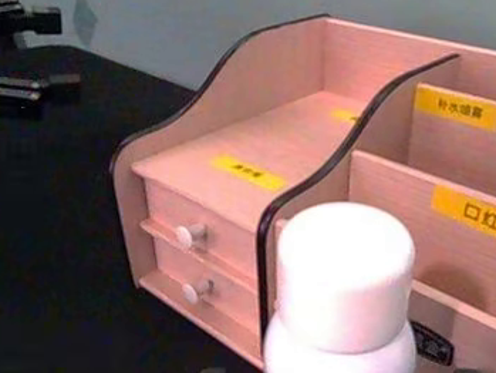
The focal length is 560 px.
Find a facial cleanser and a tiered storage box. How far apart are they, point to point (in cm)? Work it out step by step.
Facial cleanser: pixel (338, 359), depth ~ 14.2 cm
Tiered storage box: pixel (289, 137), depth ~ 34.9 cm
Difference across the image ~ 8.5 cm
Depth difference = 34.9 - 14.2 = 20.7 cm
Total distance = sqrt(difference across the image**2 + depth difference**2) = sqrt(8.5**2 + 20.7**2) = 22.4 cm
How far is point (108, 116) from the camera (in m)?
0.595
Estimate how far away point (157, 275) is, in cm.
34.9
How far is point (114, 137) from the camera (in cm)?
54.7
